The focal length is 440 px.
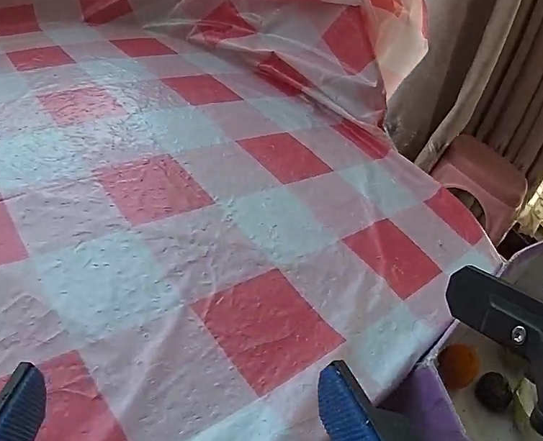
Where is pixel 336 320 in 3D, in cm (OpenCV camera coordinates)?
(3.4, 5.0, 22.3)

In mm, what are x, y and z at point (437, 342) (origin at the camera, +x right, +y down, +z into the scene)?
(96, 66, 234)

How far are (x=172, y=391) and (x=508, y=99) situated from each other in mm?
1622

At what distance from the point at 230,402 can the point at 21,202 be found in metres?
0.154

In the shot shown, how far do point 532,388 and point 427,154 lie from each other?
0.918 metres

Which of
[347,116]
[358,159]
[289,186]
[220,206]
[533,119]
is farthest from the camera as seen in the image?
[533,119]

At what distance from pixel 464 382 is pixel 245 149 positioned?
0.270m

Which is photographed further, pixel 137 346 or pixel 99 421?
pixel 137 346

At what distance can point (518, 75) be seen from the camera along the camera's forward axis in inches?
53.13

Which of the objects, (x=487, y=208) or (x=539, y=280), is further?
(x=487, y=208)

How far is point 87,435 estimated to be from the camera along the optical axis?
139 mm

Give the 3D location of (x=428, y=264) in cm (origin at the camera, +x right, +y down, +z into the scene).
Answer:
(10.8, 2.7, 28.8)

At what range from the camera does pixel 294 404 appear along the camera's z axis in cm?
17.7

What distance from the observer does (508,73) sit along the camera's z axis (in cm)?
137.8

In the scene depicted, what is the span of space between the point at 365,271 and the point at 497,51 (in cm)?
98.5

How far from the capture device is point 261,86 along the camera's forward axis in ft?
1.405

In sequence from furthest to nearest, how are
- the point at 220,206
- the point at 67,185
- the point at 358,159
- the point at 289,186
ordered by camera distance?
1. the point at 358,159
2. the point at 289,186
3. the point at 220,206
4. the point at 67,185

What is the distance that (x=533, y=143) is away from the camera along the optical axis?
1372 millimetres

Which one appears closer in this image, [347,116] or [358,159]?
[358,159]

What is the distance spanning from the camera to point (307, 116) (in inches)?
15.84

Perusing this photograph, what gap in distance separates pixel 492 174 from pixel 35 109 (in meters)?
1.180

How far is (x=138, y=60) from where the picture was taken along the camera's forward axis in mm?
401

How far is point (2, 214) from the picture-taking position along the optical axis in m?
0.204
